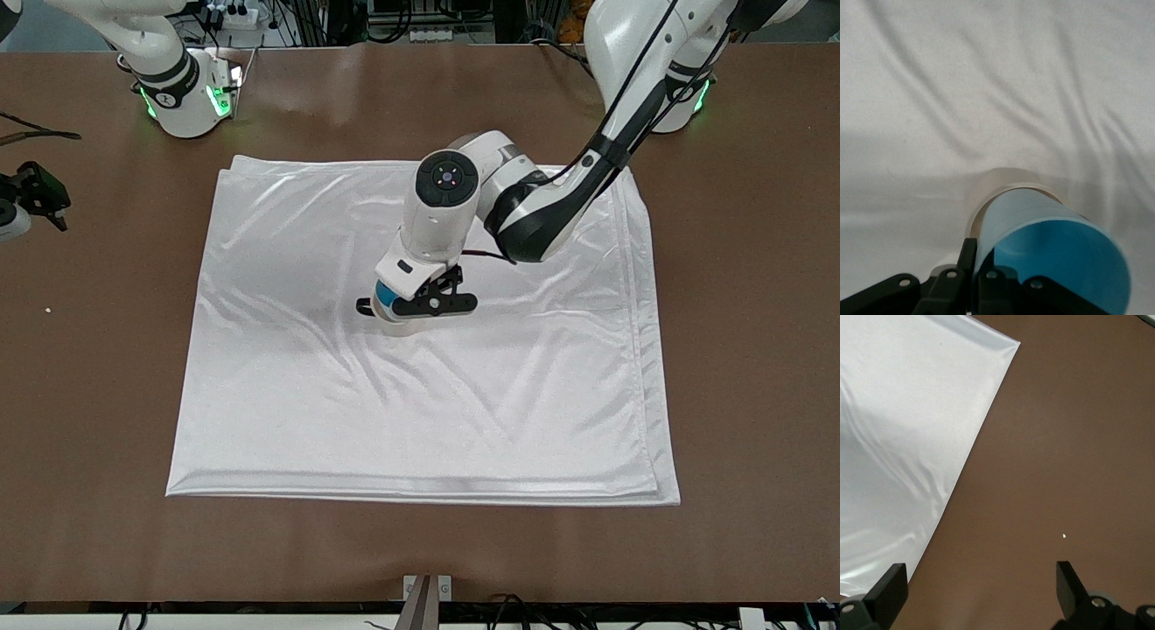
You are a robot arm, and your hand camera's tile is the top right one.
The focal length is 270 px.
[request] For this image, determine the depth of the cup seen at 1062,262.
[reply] The depth is 18.8 cm.
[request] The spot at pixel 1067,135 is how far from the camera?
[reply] Its depth is about 29.8 cm.
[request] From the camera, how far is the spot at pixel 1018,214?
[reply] 14.6 cm from the camera.
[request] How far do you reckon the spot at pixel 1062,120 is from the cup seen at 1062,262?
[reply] I'd say 15.9 cm.
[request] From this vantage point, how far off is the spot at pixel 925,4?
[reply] Maybe 26.2 cm.
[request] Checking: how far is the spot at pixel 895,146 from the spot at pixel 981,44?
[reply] Around 13.8 cm, point to point.
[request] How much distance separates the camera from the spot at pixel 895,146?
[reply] It's roughly 27.8 cm from the lens.
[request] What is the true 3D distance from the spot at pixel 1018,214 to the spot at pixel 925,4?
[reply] That's roughly 23.0 cm.
